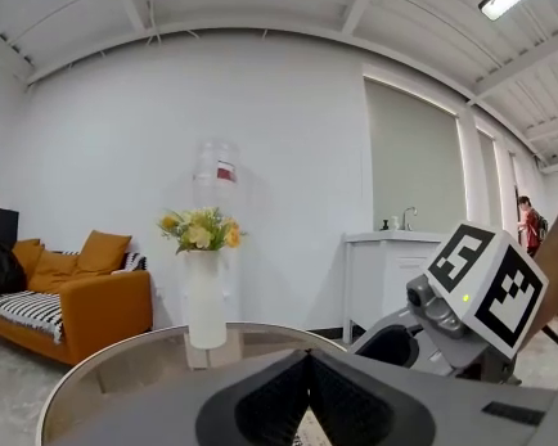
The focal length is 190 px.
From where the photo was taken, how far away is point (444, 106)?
72.78 inches

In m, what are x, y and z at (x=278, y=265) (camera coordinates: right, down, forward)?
(-0.008, 0.294, 1.331)

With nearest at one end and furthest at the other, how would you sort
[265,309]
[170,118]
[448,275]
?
[448,275] → [265,309] → [170,118]

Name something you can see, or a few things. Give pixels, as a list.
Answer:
- orange sofa [88,287]

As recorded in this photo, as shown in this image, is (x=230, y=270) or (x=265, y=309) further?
(x=265, y=309)

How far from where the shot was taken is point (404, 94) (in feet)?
5.97

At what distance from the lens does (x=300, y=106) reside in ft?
4.97

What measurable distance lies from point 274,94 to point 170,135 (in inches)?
34.66

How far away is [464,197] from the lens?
5.665ft

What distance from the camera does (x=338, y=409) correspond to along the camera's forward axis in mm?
58

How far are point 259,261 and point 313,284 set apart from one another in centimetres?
42.1

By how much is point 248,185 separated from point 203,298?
106.2 centimetres

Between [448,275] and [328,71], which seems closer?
[448,275]

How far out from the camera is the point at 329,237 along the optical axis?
138.4cm

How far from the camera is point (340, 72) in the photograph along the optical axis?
5.283 ft

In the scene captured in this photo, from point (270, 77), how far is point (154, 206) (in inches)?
54.92

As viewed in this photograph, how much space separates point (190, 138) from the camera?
4.642 feet

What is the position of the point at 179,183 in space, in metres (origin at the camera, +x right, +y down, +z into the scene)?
(-0.717, -0.296, 1.363)
